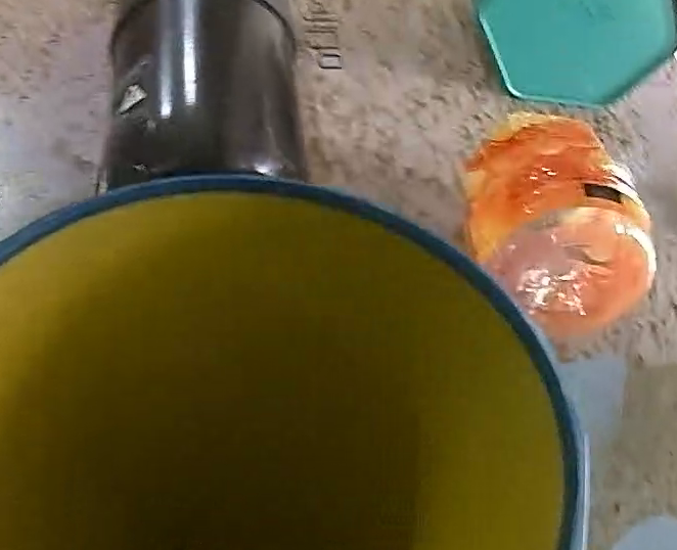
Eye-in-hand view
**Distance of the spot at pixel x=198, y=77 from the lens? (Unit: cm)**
19.3 cm

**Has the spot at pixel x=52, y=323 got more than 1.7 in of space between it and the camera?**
yep

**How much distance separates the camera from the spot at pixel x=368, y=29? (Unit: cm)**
32.3 cm

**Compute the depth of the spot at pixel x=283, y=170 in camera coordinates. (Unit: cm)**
19.5 cm

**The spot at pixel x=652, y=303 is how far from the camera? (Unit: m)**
0.243 m

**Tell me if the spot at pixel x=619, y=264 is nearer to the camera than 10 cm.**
nope

